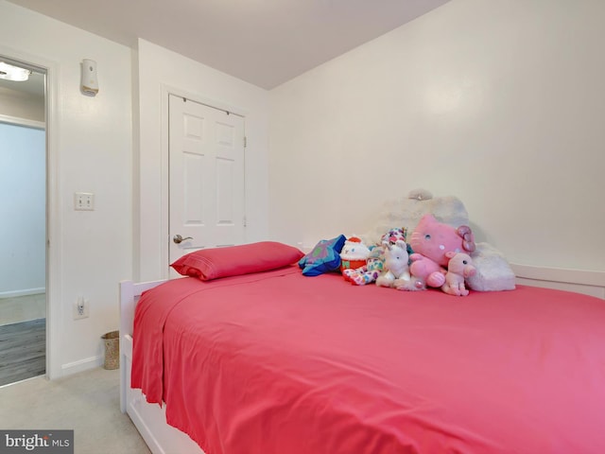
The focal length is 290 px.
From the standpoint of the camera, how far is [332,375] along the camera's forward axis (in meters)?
0.59

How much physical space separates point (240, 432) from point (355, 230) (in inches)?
64.4

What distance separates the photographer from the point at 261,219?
112 inches

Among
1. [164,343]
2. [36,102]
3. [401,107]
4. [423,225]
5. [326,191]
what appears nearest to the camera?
[164,343]

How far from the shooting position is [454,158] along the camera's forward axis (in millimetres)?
1683

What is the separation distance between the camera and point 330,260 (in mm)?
1671

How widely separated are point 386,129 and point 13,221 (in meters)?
4.65

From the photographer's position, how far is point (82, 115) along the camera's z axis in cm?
196

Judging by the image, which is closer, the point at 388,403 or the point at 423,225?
the point at 388,403

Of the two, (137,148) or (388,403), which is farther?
(137,148)

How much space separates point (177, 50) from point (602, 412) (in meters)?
2.79

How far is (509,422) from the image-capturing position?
0.43m

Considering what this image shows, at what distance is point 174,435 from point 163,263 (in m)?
1.33

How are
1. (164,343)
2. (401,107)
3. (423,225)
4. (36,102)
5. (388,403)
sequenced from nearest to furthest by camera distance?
1. (388,403)
2. (164,343)
3. (423,225)
4. (401,107)
5. (36,102)

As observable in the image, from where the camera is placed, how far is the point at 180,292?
49.0 inches

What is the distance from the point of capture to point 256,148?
2795 mm

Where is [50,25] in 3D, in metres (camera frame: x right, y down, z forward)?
(-1.62, -1.30, 1.85)

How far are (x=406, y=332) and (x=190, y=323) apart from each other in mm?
699

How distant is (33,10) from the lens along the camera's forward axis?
1.78 m

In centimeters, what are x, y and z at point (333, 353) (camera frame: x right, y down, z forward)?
(7, 29, 65)

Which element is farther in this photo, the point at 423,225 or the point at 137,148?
the point at 137,148

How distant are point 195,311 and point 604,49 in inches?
80.6

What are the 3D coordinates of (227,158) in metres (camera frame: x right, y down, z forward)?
(-0.67, -0.61, 2.57)
